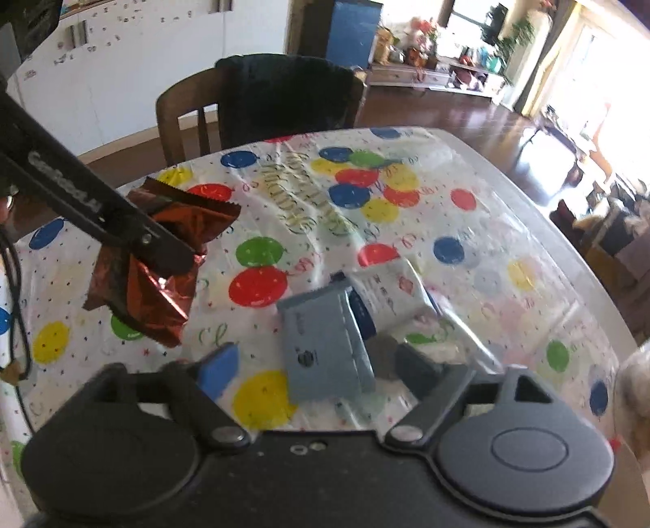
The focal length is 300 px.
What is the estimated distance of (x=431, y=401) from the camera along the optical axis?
0.227 ft

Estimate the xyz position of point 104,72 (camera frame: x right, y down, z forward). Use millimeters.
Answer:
(-1140, -1088, 1007)

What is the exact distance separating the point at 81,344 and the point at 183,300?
134 millimetres

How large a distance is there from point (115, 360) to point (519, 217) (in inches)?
20.40

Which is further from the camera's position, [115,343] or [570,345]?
[570,345]

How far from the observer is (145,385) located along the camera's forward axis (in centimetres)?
7.5

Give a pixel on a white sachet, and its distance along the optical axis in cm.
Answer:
(390, 293), 24.5 cm

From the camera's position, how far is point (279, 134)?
23.36 inches

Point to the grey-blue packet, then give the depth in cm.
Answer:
[325, 341], 20.9 cm

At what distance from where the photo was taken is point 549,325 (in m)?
0.272

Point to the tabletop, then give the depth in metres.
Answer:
(508, 228), 0.353 metres

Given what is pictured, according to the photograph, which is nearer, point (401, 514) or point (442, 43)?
point (401, 514)

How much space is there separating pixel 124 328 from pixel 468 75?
3768 millimetres

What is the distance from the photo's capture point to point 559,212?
1.780 m

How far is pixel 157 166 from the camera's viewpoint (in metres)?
1.387

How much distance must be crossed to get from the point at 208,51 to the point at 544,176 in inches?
120.42

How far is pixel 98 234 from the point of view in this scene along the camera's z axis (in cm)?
8.9

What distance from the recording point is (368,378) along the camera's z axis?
19.5 centimetres

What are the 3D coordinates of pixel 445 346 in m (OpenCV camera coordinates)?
(0.109, 0.060, 0.241)

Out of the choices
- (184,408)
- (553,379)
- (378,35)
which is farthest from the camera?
(378,35)
